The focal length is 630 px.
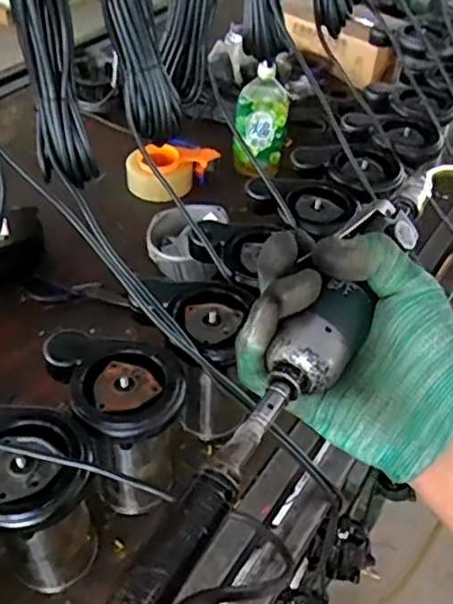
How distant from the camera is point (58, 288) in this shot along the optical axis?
97.6 centimetres

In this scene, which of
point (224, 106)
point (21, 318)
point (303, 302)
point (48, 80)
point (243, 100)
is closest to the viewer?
point (303, 302)

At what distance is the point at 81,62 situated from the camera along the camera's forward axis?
4.379ft

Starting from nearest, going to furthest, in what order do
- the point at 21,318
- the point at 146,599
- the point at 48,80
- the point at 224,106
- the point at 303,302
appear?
the point at 146,599 → the point at 303,302 → the point at 48,80 → the point at 21,318 → the point at 224,106

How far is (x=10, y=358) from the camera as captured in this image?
89.2 cm

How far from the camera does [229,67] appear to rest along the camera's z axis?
1357mm

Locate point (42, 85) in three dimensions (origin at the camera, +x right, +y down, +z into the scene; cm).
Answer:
(-17.1, -20.2, 59.2)

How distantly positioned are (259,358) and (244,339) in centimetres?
1.2

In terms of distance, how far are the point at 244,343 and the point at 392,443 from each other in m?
0.088

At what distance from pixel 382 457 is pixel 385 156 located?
2.362ft

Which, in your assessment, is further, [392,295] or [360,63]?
[360,63]

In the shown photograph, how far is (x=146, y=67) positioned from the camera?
0.678 meters

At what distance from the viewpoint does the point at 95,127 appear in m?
1.281

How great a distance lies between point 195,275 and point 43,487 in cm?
46.4

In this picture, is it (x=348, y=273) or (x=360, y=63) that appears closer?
(x=348, y=273)

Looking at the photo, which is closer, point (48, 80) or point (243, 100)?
point (48, 80)

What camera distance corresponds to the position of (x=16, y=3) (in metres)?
0.552

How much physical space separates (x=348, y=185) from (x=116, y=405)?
0.483 m

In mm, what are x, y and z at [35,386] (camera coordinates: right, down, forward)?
(-264, 117, 875)

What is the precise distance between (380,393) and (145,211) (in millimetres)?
877

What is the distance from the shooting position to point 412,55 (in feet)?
4.028

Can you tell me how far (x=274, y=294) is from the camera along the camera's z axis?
0.317 metres

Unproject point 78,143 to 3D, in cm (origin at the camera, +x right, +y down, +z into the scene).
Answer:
(-14.5, -15.6, 62.4)
